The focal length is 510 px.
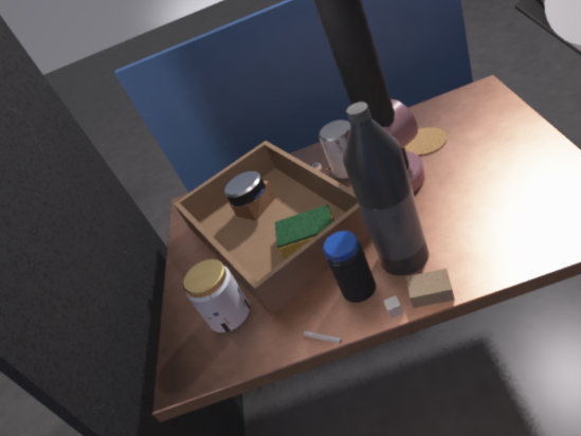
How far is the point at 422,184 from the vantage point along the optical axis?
1019 millimetres

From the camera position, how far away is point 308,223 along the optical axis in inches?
39.06

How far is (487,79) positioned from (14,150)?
1.024 metres

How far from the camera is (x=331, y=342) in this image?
0.824 meters

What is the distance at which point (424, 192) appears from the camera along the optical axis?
1.001m

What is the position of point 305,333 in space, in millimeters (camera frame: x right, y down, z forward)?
(25, 189, 846)

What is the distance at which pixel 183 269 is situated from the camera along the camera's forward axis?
1.091 metres

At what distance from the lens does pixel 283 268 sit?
0.881m

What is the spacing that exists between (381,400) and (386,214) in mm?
818

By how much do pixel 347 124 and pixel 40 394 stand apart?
730mm

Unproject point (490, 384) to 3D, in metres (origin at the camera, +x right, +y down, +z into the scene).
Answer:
(0.522, 0.434, 1.338)

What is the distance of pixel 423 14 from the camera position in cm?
128.0

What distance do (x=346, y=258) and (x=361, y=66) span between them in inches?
12.99

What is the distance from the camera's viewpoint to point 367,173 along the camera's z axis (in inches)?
28.75

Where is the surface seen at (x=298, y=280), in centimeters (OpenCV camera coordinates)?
(1.6, 11.1, 91.4)

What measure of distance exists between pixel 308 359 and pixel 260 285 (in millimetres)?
144

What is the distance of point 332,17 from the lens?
81.2 centimetres
